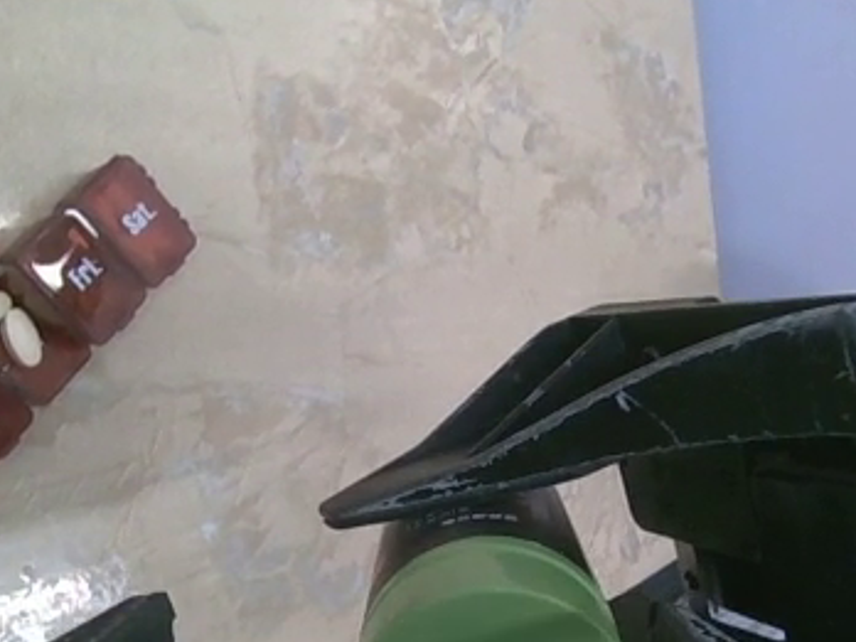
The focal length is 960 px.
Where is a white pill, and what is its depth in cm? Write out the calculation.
Pixel: (18, 333)
Opposite edges: (11, 308), (31, 366)
Span in pixels = √((31 − 11)² + (366 − 308)²) = 61 px
True span ≈ 1.9 cm
Depth = focal length × true span / span in pixels = 960 × 1.9 / 61 = 29.9 cm
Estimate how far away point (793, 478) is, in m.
0.20
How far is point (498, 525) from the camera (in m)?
0.19
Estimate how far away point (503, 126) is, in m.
0.50
